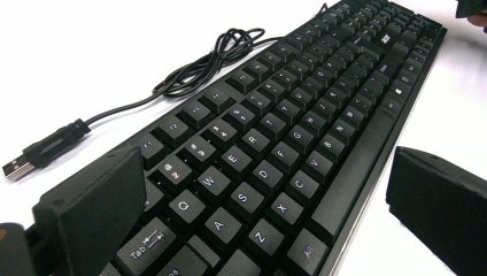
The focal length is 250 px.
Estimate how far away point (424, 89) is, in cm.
24.7
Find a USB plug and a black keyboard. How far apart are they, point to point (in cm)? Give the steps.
USB plug: at (45, 151), depth: about 14.1 cm
Black keyboard: at (265, 152), depth: about 15.4 cm
Gap across the image: about 12.7 cm
Depth gap = 15.4 - 14.1 = 1.3 cm
Distance = sqrt(gap across the image^2 + depth gap^2) = sqrt(12.7^2 + 1.3^2) = 12.8 cm
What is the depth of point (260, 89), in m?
0.185
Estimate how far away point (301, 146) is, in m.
0.157
